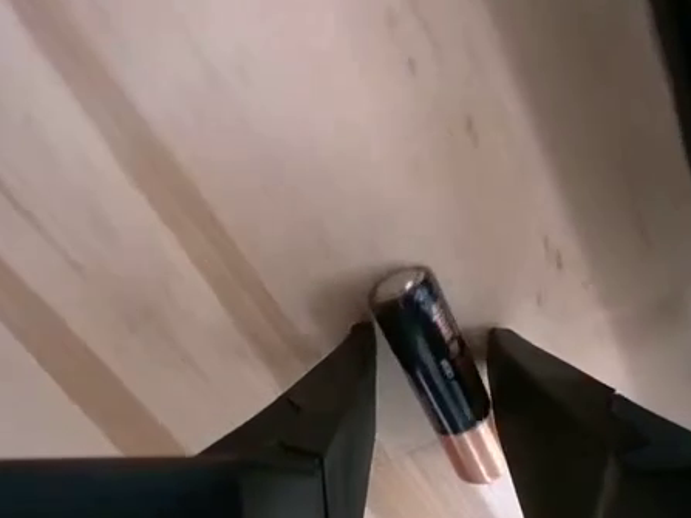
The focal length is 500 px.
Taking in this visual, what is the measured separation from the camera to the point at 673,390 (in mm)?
101

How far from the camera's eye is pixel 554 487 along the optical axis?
0.071m

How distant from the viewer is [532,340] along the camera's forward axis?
9.9 cm

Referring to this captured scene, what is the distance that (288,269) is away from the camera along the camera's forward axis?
0.098 m

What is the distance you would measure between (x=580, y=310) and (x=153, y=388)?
0.090 meters

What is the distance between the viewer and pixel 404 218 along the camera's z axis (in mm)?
92

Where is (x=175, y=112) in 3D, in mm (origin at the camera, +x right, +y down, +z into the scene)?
(-28, -25, 89)

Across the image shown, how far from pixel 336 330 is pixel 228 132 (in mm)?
42

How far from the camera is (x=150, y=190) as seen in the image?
94mm

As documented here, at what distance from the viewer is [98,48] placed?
86mm

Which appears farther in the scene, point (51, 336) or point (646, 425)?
point (51, 336)

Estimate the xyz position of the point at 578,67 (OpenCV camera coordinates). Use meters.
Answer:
(0.038, -0.032, 0.079)

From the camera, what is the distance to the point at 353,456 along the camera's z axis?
73mm

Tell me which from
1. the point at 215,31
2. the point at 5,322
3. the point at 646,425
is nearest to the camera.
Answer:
the point at 646,425

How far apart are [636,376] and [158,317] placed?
9.9 cm

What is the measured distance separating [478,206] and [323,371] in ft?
0.131

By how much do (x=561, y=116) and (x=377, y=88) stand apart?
0.032 metres

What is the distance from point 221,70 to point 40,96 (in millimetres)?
31

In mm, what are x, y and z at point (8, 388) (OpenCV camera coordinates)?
(-72, 28, 114)

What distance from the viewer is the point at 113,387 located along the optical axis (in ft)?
0.365

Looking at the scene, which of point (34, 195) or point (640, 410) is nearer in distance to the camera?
point (640, 410)

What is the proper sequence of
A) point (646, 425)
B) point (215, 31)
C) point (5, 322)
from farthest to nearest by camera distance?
point (5, 322) > point (215, 31) > point (646, 425)

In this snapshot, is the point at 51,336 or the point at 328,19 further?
the point at 51,336
